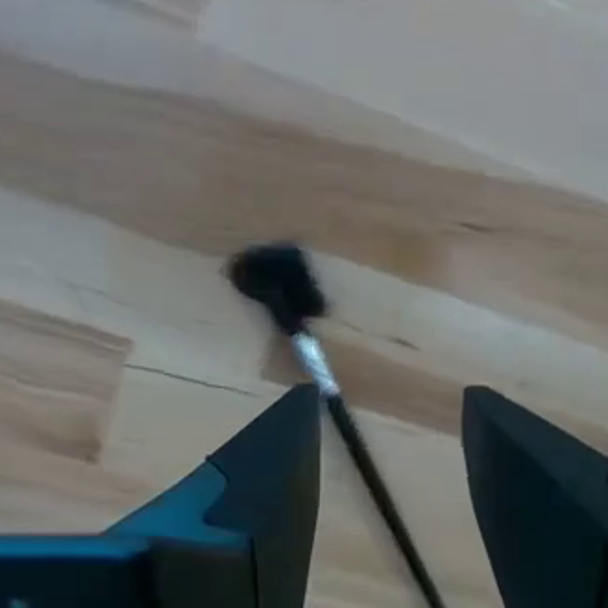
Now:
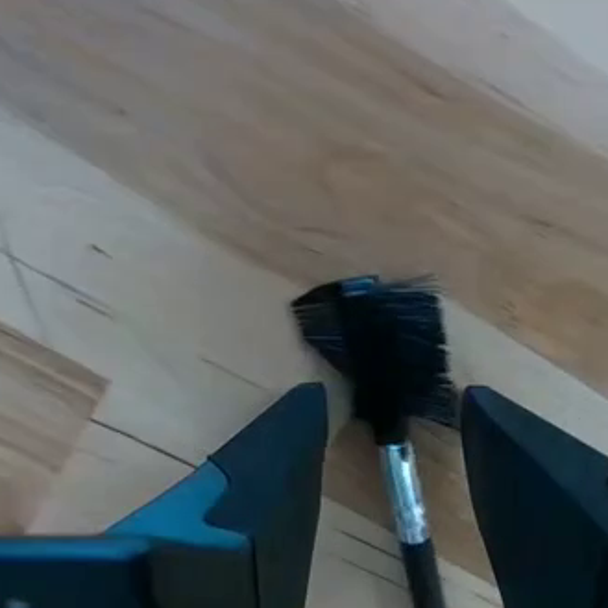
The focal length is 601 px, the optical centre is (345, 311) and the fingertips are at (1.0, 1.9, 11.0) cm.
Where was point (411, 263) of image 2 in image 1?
[285, 232]
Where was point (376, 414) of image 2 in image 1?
[288, 324]
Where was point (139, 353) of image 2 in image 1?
[146, 320]
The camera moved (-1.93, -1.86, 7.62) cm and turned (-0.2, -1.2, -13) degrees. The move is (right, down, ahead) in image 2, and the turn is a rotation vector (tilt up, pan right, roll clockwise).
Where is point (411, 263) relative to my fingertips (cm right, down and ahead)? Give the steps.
In image 1: (285, 232)
Lens distortion: small
Without the rotation = (285, 232) rotated by (0.2, 1.2, 13) degrees = (317, 220)
Shift in x = 317 - 411 = -94 px
Pixels from centre = 317 - 345 = -28 px
Depth = (focal length · move right - pixels from centre · move ahead) / shift = (601 · (-1.93) - (-28) · 7.62) / (-94) = (-1159.93 - (-213.36)) / (-94) = -946.57 / (-94) = 10.1 cm
Right of the camera = (x - centre x) · depth / focal length = (411 - 345) · 10.1 / 601 = 1.1 cm
Down from the camera = (y - centre y) · depth / focal length = (263 - 311) · 10.1 / 601 = -0.8 cm
Offset = (right, down, depth) - fingertips = (1.1, -0.8, 10.1) - (1.0, 1.9, 11.0) = (0.1, -2.7, -0.9) cm
Would the fingertips close on that exact spot? no
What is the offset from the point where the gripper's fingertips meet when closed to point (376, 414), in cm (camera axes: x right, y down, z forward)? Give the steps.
In image 1: (288, 324)
Lens distortion: small
Without the rotation = (288, 324) rotated by (0.2, 1.2, 13) degrees = (299, 310)
Shift in y = 310 - 414 = -104 px
Pixels from centre = 310 - 311 = -1 px
Depth = (focal length · move down - pixels from centre · move ahead) / shift = (601 · (-1.86) - (-1) · 7.62) / (-104) = (-1117.86 - (-7.62)) / (-104) = -1110.24 / (-104) = 10.7 cm
Right of the camera = (x - centre x) · depth / focal length = (376 - 345) · 10.7 / 601 = 0.6 cm
Down from the camera = (y - centre y) · depth / focal length = (414 - 311) · 10.7 / 601 = 1.8 cm
Offset = (right, down, depth) - fingertips = (0.6, 1.8, 10.7) - (1.0, 1.9, 11.0) = (-0.4, -0.1, -0.3) cm
Would the fingertips close on that exact spot? yes
